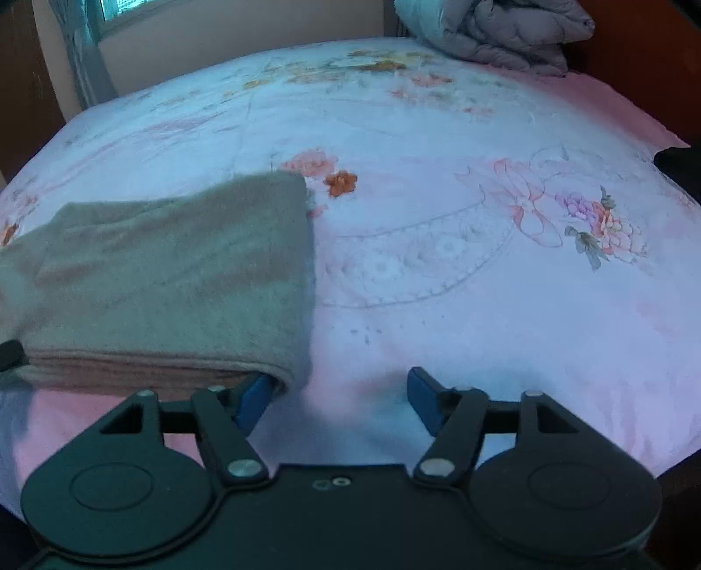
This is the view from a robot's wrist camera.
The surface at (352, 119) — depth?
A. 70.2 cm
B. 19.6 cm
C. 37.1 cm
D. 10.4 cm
C
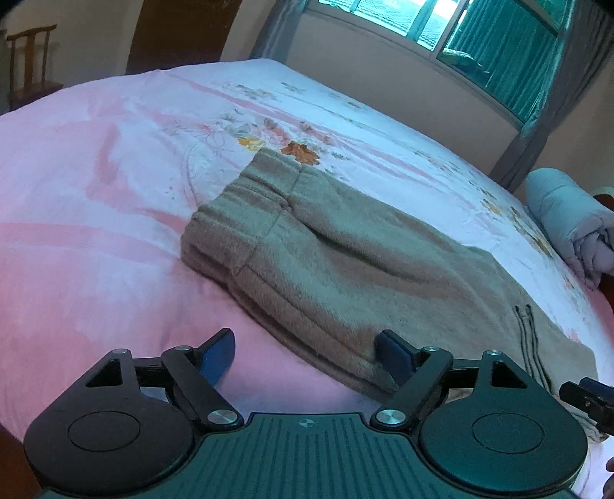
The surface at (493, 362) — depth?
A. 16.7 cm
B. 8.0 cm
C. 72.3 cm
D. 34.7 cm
B
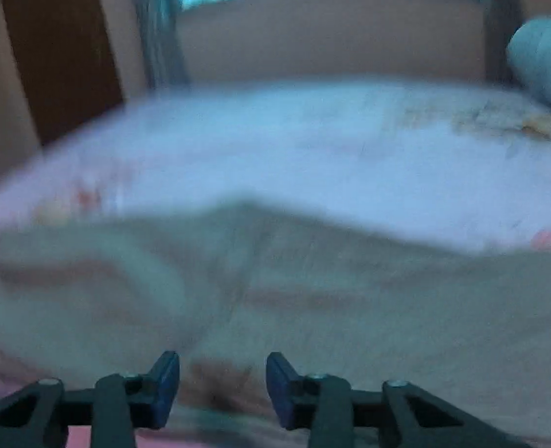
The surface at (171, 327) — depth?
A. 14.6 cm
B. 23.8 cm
B
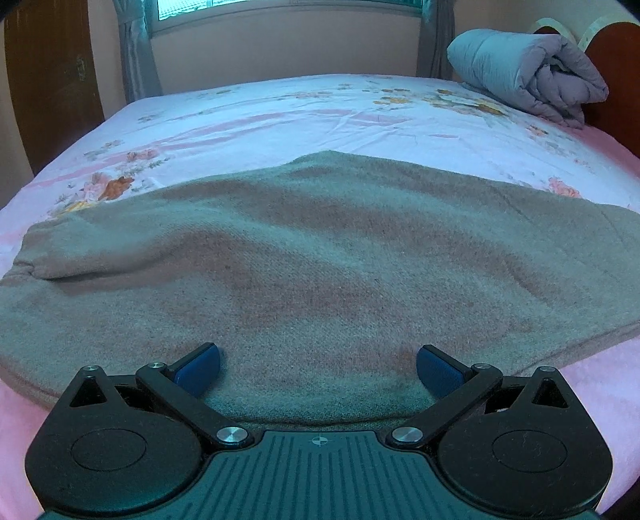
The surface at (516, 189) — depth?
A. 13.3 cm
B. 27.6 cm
B
